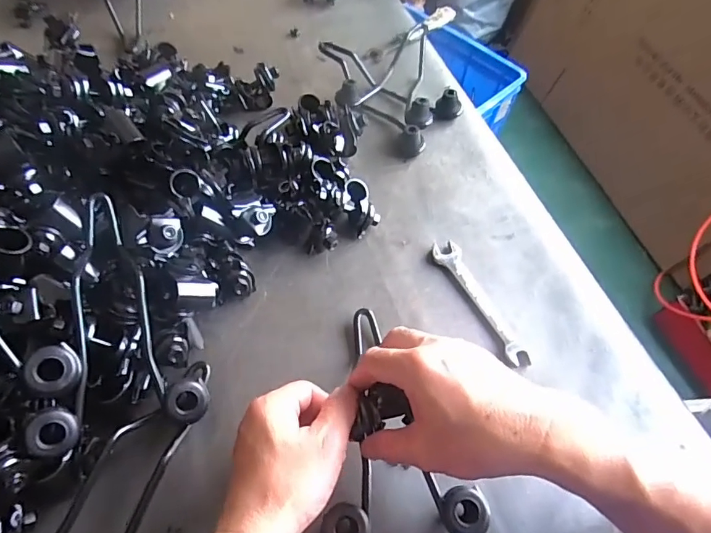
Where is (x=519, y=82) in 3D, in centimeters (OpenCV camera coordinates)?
(49.6, -55.8, 141.3)

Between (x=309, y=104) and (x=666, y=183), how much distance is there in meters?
1.264

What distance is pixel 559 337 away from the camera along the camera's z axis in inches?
17.36

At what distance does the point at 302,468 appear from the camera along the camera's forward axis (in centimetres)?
27.6

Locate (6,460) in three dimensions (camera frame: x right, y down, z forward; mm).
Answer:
(-230, 128, 307)

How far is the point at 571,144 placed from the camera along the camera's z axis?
1.698m

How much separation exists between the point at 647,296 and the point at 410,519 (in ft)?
4.123

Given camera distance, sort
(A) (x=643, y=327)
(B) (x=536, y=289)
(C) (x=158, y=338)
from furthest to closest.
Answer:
(A) (x=643, y=327), (B) (x=536, y=289), (C) (x=158, y=338)

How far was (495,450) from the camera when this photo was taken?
0.257 m

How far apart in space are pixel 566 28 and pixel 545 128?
34.2cm

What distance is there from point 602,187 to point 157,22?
1.417 meters

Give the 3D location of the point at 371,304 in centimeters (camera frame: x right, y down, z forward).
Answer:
(1.5, 3.7, 45.1)

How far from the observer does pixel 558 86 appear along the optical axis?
171.0 centimetres

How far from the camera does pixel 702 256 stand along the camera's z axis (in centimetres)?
130.0

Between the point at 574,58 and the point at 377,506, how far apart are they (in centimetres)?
173.4

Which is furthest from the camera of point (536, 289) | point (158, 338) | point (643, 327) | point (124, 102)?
point (643, 327)

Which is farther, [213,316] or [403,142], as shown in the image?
[403,142]

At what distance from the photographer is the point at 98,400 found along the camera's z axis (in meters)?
0.364

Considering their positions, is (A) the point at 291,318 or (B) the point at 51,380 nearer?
(B) the point at 51,380

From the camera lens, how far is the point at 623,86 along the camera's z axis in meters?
1.474

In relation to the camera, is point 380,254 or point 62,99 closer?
point 62,99

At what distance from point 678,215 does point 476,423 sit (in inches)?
55.33

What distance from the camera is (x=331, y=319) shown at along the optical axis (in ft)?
1.435
